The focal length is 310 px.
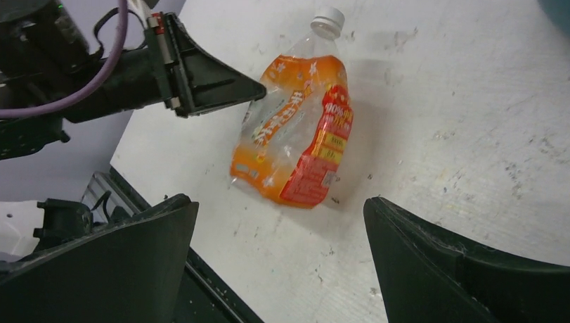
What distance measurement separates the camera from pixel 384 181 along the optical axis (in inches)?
11.85

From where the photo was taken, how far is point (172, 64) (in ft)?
0.982

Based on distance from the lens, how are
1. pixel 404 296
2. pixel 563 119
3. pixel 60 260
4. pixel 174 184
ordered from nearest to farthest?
pixel 60 260 < pixel 404 296 < pixel 563 119 < pixel 174 184

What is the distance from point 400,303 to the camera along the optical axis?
0.104 metres

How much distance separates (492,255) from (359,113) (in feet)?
0.911

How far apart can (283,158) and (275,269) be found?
0.486 feet

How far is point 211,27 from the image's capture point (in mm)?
607

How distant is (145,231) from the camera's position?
0.097 metres

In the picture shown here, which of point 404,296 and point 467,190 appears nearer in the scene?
point 404,296

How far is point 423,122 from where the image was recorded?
0.295 meters

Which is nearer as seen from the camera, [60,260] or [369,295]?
[60,260]

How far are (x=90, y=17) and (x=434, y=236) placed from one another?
790mm

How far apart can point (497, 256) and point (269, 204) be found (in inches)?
12.46

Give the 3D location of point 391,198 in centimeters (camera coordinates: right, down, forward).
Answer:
(10.2, 3.6, 29.2)

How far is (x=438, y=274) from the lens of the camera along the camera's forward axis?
0.261 ft

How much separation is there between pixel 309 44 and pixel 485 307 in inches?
10.93

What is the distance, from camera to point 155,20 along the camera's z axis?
0.955 ft

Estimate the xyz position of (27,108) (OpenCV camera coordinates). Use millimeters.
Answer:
(-237, -49, 278)

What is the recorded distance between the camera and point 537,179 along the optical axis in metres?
0.228

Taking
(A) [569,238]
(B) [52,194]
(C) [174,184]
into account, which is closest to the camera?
(A) [569,238]

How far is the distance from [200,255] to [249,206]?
4.27 inches

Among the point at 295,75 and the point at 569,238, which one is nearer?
the point at 569,238

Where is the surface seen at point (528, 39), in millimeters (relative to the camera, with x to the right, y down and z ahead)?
(210, -105, 260)
